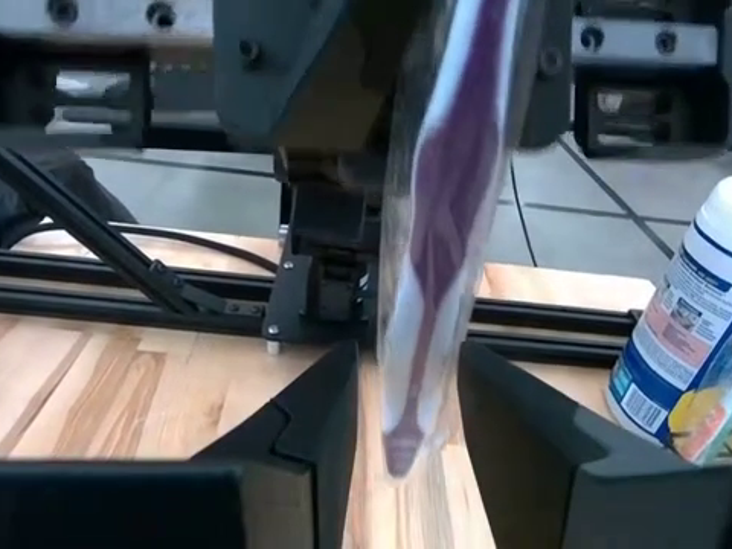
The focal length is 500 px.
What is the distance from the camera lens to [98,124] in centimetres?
11.5

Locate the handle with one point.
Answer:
[430,290]

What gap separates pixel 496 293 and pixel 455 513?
287mm

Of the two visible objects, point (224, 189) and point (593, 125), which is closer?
point (593, 125)

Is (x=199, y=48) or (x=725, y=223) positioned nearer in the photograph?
(x=199, y=48)

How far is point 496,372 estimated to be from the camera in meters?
0.086

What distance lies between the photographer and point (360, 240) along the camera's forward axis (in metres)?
0.391

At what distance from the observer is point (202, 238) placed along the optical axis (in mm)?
585

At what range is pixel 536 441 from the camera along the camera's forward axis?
0.218 feet

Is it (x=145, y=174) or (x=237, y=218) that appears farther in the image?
(x=145, y=174)

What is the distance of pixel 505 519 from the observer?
7.8 cm

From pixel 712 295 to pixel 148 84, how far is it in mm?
376

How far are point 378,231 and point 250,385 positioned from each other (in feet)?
0.561

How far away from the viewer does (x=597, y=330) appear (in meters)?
0.523

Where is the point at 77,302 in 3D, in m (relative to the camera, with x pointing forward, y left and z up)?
(0.457, 0.270, -0.026)

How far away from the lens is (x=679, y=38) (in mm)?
123

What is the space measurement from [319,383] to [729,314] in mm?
363

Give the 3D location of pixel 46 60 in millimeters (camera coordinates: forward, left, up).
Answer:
(111, 73, 49)
